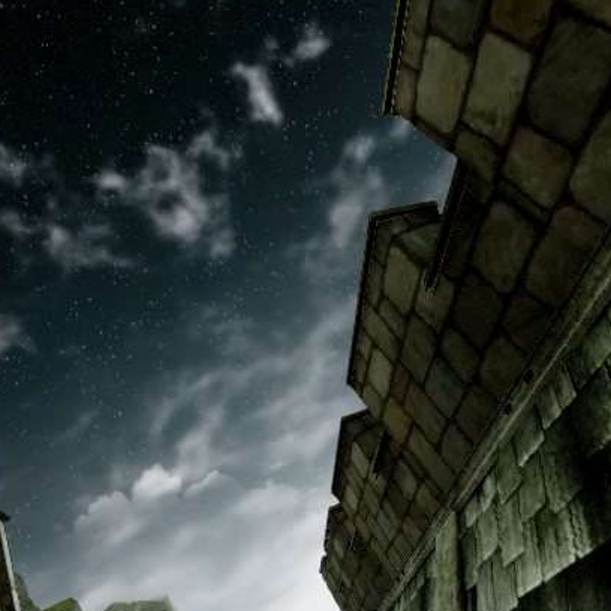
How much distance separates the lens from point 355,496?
7.62 meters

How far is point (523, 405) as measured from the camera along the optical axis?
291cm

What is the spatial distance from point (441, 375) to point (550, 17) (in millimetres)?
2789

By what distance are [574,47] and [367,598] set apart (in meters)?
10.2

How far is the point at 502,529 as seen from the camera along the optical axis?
3.16m

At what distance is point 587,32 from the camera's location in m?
1.93

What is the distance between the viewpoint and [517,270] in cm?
283

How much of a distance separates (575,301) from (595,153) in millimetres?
807

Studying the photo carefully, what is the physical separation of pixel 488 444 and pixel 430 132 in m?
2.43

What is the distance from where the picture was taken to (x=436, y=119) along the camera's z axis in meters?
2.95

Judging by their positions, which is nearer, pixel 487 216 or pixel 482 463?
pixel 487 216

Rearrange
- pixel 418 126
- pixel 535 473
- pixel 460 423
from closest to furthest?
pixel 535 473 < pixel 418 126 < pixel 460 423

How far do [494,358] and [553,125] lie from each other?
66.8 inches

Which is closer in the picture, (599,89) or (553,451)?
(599,89)

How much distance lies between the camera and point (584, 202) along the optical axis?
224 centimetres

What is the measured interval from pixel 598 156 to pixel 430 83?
121 cm

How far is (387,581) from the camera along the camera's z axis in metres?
7.86

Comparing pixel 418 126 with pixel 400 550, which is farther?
pixel 400 550

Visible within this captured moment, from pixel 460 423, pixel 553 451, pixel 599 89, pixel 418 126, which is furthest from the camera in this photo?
pixel 460 423

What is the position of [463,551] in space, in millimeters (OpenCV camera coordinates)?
(1375, 2111, 3993)

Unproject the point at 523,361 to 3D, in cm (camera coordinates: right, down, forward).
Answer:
(149, 38, 308)

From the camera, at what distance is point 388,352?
478 cm

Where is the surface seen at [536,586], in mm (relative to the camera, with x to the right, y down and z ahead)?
(1300, 1565, 2546)
